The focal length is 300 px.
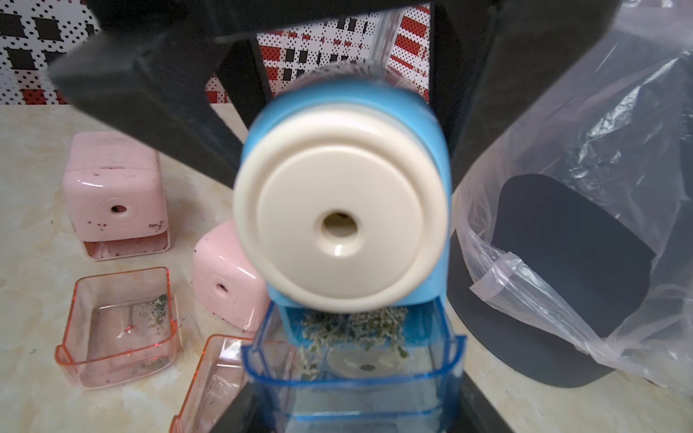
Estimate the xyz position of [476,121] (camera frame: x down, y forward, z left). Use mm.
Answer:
(-21, 70, -31)

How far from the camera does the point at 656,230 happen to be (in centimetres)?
15.6

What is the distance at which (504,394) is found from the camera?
0.26m

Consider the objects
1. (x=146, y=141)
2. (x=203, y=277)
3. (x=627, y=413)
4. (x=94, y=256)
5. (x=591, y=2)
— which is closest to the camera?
(x=591, y=2)

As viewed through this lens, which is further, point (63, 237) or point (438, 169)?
point (63, 237)

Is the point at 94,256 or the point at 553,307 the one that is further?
the point at 94,256

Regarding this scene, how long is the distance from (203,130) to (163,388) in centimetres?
19.0

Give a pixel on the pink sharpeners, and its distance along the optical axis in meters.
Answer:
(115, 193), 0.205 meters

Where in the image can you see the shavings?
(354, 328)

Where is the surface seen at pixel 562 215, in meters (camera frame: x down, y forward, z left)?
(0.000, 0.182, -0.134)

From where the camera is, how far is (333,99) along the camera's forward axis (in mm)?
64

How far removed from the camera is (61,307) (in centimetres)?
21.2

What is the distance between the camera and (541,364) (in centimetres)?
26.2

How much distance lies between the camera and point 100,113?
0.214 ft

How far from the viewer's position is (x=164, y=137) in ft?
0.24

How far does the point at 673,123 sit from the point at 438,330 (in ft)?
0.53

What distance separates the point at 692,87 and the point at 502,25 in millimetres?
165

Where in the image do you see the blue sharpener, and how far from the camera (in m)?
(343, 208), 0.063 m

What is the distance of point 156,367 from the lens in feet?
0.65

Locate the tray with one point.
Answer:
[354,370]

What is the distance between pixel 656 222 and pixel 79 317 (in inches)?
13.45
